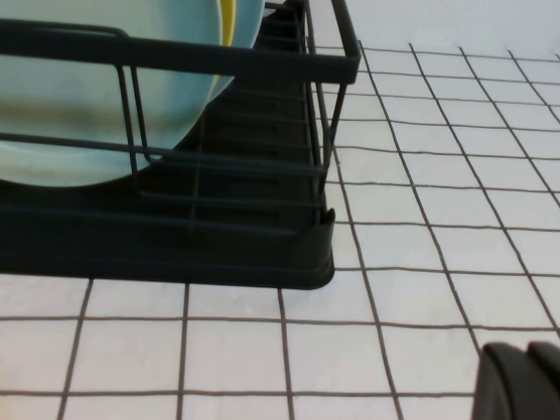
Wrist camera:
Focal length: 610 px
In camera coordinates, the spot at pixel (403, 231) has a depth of 40.9 cm.
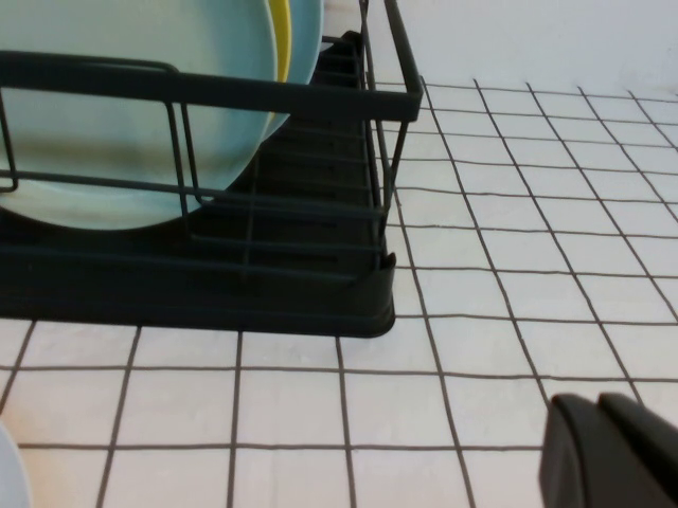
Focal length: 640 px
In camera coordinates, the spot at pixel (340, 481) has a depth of 28.5 cm.
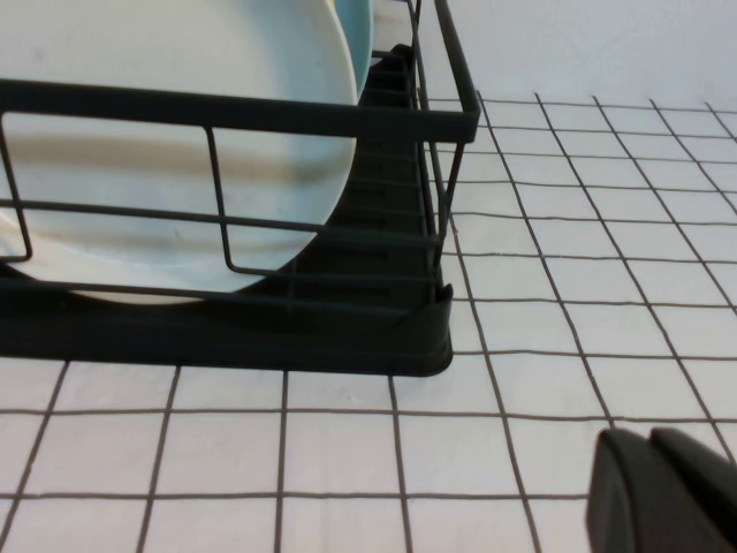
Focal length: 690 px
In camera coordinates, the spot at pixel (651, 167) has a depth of 53.7 cm.
